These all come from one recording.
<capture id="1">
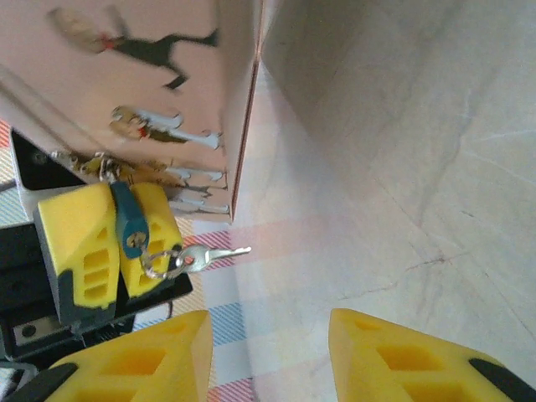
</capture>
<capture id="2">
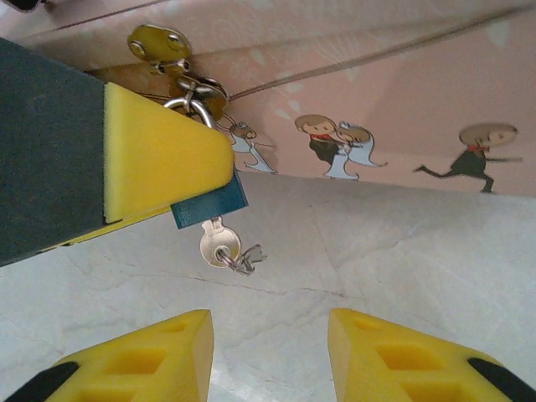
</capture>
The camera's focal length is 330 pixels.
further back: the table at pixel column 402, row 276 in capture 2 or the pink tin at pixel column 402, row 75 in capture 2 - The table
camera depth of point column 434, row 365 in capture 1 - 6.4 cm
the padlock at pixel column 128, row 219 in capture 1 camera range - 13.0 cm
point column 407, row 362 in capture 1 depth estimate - 7.3 cm
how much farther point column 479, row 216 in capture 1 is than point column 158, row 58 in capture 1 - 3.0 cm
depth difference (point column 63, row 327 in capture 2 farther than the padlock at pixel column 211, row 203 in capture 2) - 16.7 cm
